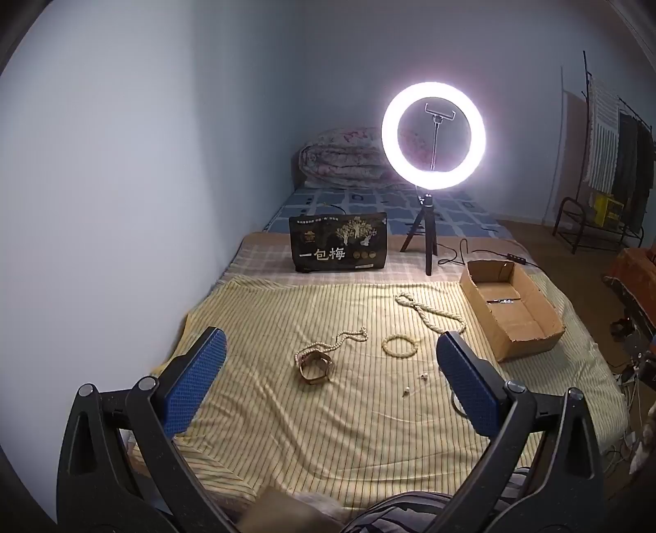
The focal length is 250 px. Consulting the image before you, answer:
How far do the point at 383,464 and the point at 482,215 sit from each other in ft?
3.795

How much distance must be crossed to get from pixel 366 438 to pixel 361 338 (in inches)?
7.75

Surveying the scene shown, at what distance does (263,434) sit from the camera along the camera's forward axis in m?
0.293

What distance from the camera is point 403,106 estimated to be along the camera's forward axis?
0.455 metres

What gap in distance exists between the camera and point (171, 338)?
42.7 centimetres

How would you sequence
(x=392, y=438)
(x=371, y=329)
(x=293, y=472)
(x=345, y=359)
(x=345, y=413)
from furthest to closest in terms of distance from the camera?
1. (x=371, y=329)
2. (x=345, y=359)
3. (x=345, y=413)
4. (x=392, y=438)
5. (x=293, y=472)

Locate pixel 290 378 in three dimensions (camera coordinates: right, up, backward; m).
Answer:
(-0.063, -0.197, -0.381)

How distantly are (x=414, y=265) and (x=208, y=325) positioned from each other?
536 mm

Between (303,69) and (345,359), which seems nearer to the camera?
(345,359)

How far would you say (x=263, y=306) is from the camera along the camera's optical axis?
528 mm

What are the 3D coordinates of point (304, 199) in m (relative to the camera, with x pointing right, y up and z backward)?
(-0.122, 0.293, -1.219)

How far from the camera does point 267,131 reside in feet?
2.977

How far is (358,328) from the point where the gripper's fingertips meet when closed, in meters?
0.368

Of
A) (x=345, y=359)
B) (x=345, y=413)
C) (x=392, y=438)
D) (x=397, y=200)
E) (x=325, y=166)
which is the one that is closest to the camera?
(x=392, y=438)

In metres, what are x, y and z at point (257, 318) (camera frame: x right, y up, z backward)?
(-0.147, -0.122, -0.497)

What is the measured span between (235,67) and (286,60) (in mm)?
618

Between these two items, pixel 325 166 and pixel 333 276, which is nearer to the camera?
pixel 333 276

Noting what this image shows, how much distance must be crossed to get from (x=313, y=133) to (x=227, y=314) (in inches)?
58.98

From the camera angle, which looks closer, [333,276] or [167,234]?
[167,234]

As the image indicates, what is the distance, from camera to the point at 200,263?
1.792 feet

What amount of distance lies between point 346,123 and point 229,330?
1.570 metres

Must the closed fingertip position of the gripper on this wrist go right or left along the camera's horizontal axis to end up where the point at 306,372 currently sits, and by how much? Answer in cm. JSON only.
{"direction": "left", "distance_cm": 3.7}

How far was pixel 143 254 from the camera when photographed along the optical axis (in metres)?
0.358

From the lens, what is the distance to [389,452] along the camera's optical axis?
265 millimetres

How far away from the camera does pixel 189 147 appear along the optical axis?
45.5cm

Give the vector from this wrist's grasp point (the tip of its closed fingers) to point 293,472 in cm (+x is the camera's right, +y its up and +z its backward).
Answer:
(-4.6, -24.8, -11.3)

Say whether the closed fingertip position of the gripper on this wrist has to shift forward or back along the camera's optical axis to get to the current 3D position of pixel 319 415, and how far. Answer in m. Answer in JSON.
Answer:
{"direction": "forward", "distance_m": 0.194}
